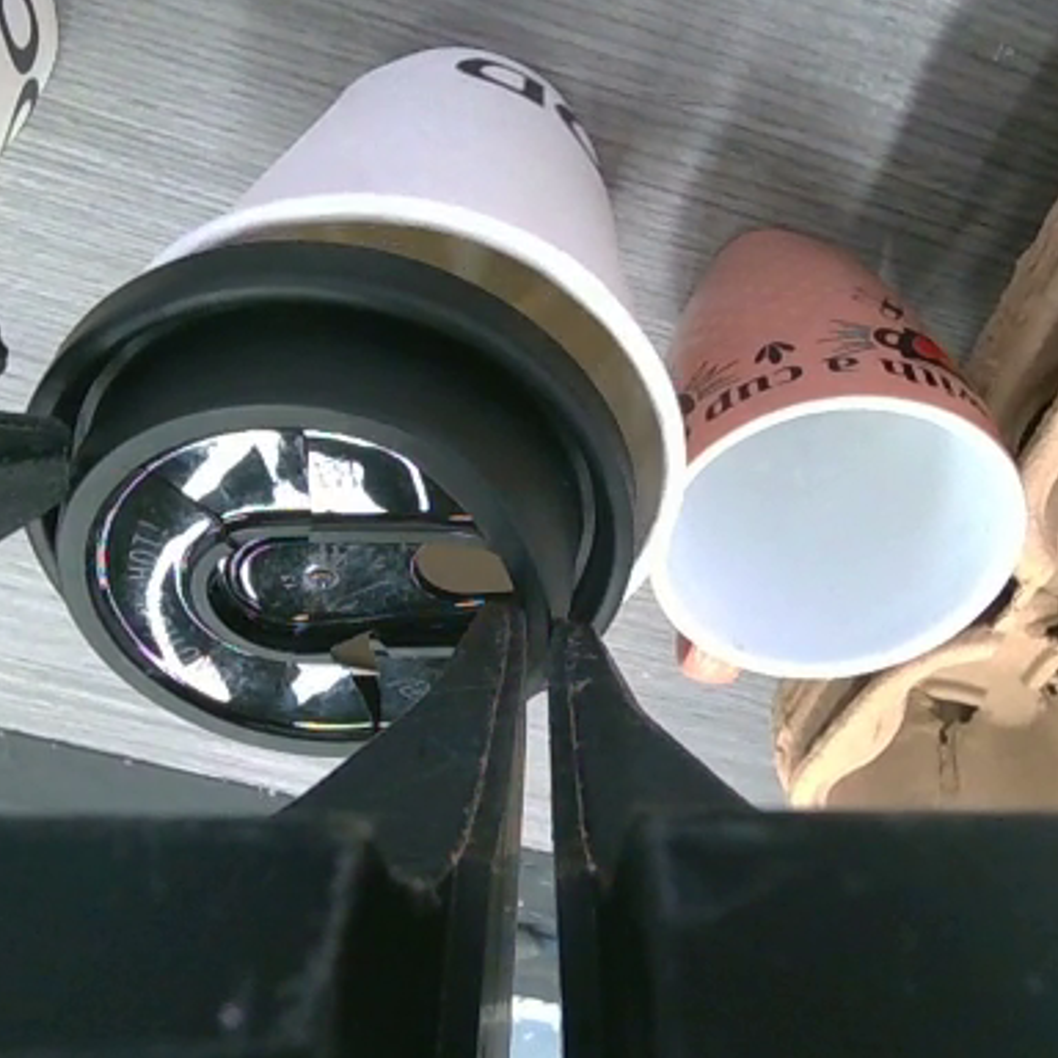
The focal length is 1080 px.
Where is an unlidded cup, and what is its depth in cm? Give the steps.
Pixel: (855, 513)
Edges: (832, 677), (862, 265)
Span in pixels = sqrt((862 - 832)^2 + (677 - 265)^2) = 413 px
Real span: about 8.5 cm
Distance = focal length * real span / span in pixels = 1080 * 8.5 / 413 = 22.2 cm
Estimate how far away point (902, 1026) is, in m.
0.030
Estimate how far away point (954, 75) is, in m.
0.229
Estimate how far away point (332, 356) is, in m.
0.129
